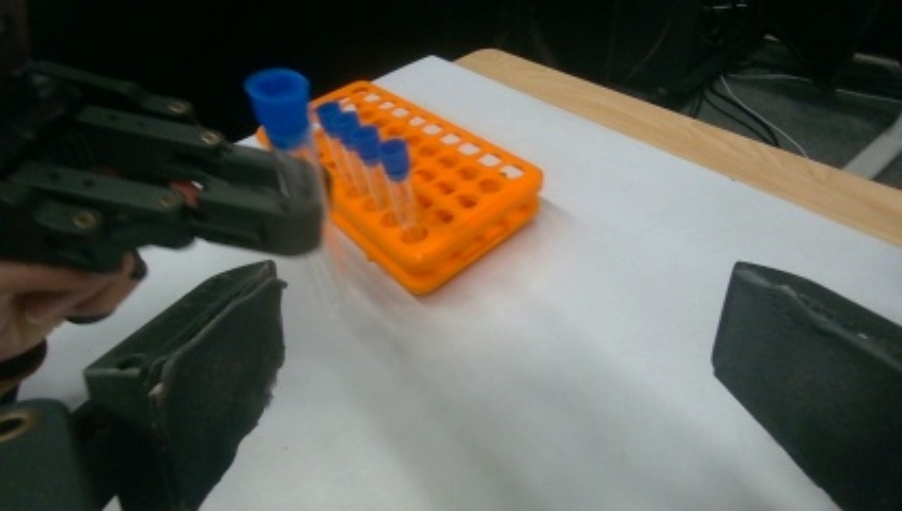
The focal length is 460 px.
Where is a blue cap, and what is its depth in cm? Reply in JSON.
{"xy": [277, 88], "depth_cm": 13.7}
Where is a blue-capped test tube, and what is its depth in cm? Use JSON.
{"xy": [392, 150], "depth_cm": 24.8}
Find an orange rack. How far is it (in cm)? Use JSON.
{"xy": [477, 186], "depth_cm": 32.4}
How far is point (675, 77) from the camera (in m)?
1.479
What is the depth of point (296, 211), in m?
0.152
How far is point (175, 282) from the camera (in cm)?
35.7
